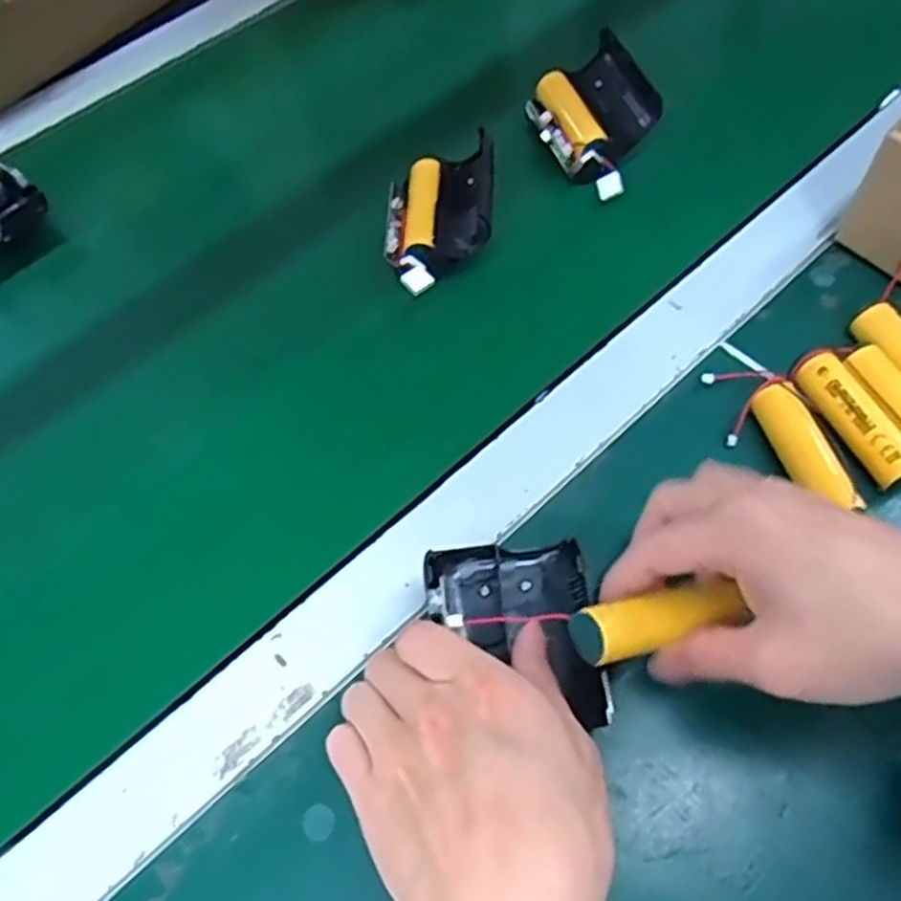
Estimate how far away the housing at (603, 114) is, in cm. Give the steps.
Opposite edges: (537, 80), (623, 192)
True size ~ 8.6 cm
Size in the image = sqrt((623 - 537)**2 + (192 - 80)**2) = 141 px
Focal length ~ 760 px
Depth = focal length * true size / size in the image = 760 * 8.6 / 141 = 46.4 cm
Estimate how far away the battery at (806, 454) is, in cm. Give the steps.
Opposite edges: (771, 382), (845, 509)
True size ~ 7.0 cm
Size in the image = sqrt((845 - 771)**2 + (509 - 382)**2) = 147 px
Depth = focal length * true size / size in the image = 760 * 7.0 / 147 = 36.2 cm
